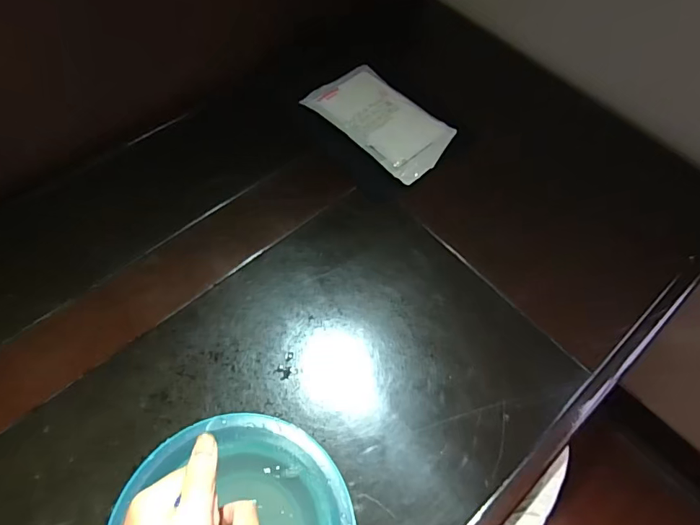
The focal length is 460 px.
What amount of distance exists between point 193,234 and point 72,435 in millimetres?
263

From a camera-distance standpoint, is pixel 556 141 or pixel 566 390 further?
pixel 556 141

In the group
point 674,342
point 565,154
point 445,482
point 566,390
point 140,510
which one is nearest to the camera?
point 140,510

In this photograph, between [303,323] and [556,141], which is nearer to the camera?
[303,323]

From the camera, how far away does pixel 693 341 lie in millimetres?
1048

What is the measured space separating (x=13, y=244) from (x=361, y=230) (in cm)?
45.8

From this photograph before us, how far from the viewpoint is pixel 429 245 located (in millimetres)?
606

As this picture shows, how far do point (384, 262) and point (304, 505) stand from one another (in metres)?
0.291

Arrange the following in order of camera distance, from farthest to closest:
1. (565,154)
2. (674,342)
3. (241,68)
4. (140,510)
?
1. (674,342)
2. (565,154)
3. (241,68)
4. (140,510)

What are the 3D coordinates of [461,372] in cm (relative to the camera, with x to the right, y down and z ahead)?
(12.8, 12.6, 52.4)

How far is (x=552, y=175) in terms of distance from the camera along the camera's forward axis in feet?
2.780

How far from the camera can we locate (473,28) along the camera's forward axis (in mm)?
855

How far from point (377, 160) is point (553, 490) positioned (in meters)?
0.478

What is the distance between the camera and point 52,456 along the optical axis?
18.10 inches

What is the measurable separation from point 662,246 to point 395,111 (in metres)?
0.455

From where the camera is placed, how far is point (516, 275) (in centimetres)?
92.3

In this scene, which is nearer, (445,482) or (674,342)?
(445,482)

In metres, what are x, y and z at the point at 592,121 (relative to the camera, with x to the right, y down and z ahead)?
(0.411, -0.239, 0.773)

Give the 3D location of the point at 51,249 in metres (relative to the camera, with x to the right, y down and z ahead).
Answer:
(-0.414, -0.018, 0.632)

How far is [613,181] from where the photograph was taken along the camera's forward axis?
761 mm

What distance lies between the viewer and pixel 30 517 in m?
0.431

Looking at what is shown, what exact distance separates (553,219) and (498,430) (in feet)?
1.650

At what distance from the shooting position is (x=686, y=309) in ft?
3.471
